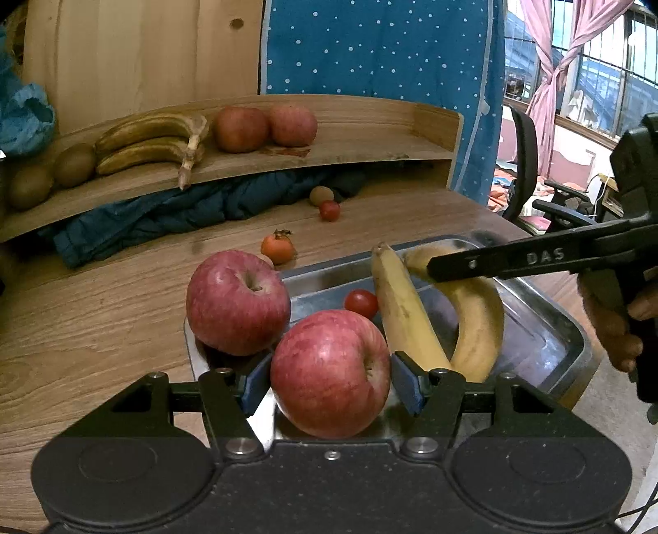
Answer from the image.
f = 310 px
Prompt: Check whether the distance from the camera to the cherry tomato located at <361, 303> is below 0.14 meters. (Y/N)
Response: N

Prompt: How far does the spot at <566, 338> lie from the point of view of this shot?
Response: 0.218 meters

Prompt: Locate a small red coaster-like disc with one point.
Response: I can't tell, because I don't see any small red coaster-like disc.

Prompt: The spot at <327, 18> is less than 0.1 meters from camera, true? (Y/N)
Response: N

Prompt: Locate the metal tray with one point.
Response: <547, 329>

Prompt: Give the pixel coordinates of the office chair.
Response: <527, 164>

